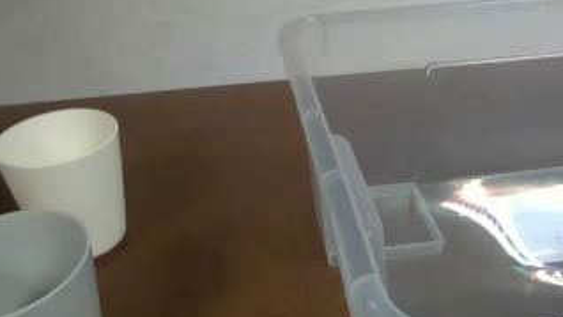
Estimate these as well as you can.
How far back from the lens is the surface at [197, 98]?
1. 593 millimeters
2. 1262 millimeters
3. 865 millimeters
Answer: 1.
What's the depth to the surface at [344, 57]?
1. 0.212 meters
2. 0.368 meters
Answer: 2.
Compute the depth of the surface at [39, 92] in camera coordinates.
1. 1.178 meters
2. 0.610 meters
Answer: 2.
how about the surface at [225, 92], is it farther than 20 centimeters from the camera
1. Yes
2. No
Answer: 1.
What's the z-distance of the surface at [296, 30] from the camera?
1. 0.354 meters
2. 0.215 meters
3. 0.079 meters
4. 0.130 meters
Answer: 1.
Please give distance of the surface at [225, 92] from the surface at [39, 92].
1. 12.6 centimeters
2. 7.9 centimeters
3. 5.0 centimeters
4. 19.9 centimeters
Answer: 4.
